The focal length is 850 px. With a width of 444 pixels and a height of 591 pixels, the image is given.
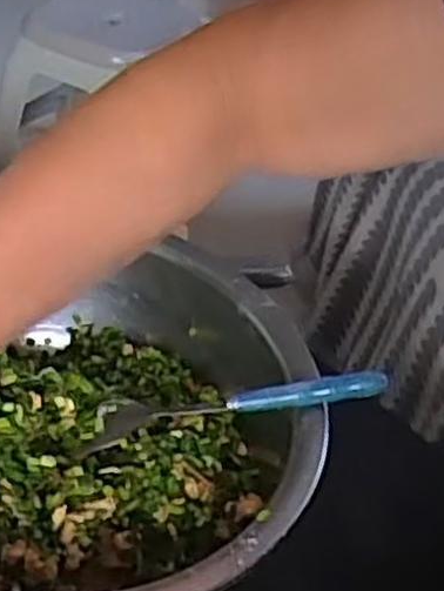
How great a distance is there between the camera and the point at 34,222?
1.004 feet

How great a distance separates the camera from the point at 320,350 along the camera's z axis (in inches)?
46.82

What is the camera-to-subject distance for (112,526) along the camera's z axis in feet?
1.319

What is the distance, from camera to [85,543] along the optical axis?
0.393 metres

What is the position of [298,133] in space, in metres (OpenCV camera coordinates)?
(0.030, -0.064, 0.337)

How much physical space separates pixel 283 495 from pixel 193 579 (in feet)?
0.207

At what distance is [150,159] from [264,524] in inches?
6.48

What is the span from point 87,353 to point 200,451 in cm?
12.6

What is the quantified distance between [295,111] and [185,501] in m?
0.199

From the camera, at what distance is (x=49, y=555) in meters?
0.375

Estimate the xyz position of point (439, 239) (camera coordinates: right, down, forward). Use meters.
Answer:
(0.220, -0.059, 0.902)

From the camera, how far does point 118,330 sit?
0.550m

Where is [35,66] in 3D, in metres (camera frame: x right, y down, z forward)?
(-0.277, -0.341, 1.227)

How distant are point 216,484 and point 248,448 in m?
0.054

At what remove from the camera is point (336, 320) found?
1166mm

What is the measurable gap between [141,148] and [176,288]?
21.0 centimetres

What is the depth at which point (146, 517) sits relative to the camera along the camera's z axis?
0.410 metres

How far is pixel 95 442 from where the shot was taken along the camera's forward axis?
42.2cm
